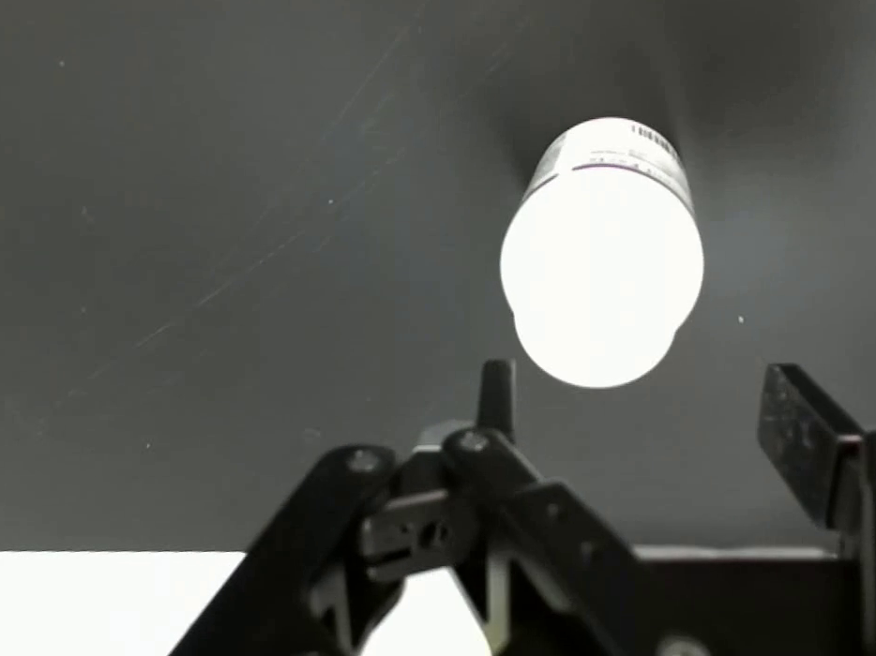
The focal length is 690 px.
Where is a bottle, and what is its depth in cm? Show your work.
Position in the image: (604, 248)
Opposite edges: (517, 212), (697, 297)
Apparent span = sqrt((697 - 517)^2 + (297 - 212)^2) = 199 px
Real span: about 5.3 cm
Distance = focal length * real span / apparent span = 690 * 5.3 / 199 = 18.4 cm
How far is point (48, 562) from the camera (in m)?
0.422
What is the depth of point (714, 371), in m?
0.286
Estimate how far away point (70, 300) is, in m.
0.314
